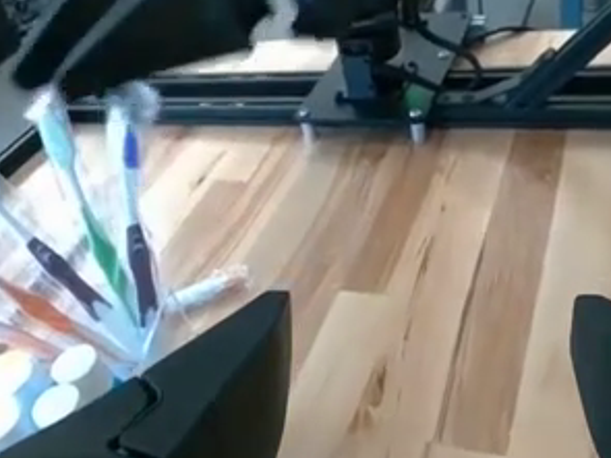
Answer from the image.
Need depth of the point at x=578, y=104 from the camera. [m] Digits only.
0.538
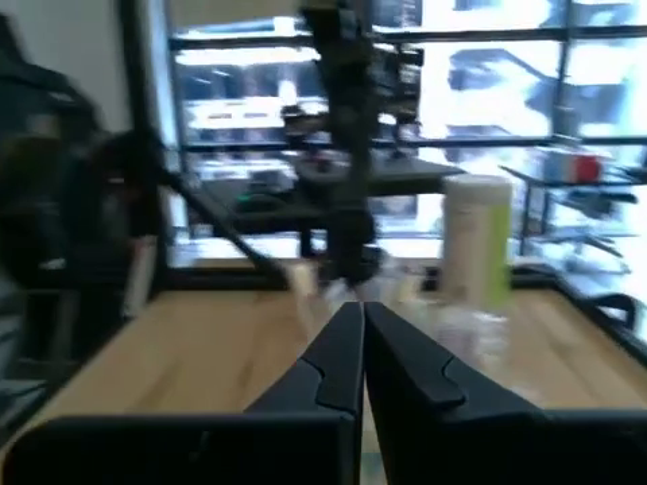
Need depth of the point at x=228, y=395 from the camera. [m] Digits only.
0.510
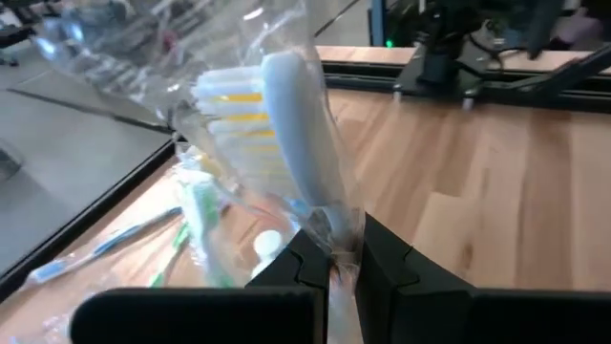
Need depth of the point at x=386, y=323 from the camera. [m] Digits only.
0.061
